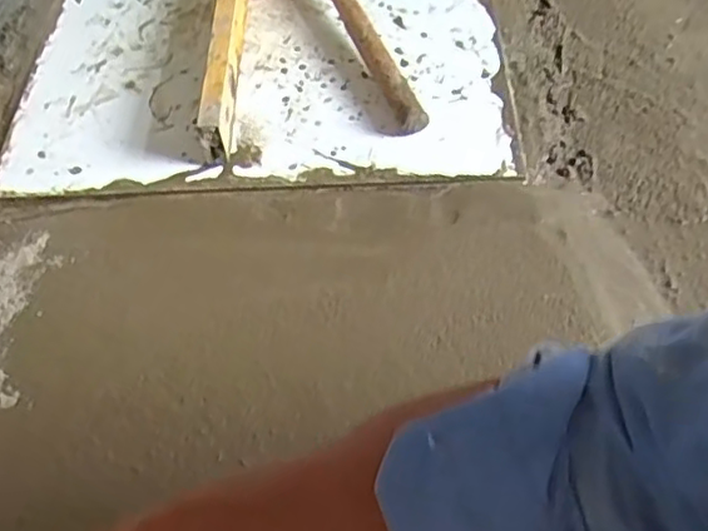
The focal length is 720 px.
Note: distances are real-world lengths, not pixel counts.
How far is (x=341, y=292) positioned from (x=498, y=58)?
12.01 inches

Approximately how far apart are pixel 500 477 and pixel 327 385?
0.26 m

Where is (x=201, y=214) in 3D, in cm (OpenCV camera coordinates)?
(-13.5, -4.5, 62.5)

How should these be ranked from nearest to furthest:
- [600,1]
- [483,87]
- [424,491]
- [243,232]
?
[424,491] < [243,232] < [483,87] < [600,1]

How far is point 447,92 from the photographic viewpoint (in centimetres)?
69.3

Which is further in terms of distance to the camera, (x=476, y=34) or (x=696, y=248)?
(x=476, y=34)

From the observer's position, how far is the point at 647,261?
61.0 centimetres

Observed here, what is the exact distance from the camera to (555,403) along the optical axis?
0.28m

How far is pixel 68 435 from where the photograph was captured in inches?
20.50

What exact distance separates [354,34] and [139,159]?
0.806 ft

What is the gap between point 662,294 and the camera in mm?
595

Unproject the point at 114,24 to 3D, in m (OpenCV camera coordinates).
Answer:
(-0.265, -0.267, 0.774)

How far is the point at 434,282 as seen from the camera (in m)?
0.58

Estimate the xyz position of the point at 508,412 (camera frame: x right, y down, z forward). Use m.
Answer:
(0.059, 0.056, 0.282)

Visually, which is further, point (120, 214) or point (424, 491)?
point (120, 214)

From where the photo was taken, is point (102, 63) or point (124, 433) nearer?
point (124, 433)

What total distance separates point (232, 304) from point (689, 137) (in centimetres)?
44.8

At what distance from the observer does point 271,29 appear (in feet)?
2.45

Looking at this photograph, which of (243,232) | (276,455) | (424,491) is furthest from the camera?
(243,232)

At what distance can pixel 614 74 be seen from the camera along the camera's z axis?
28.71 inches

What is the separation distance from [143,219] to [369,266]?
0.20 meters

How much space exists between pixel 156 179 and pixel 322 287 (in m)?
0.20

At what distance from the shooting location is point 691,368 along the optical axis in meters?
0.28
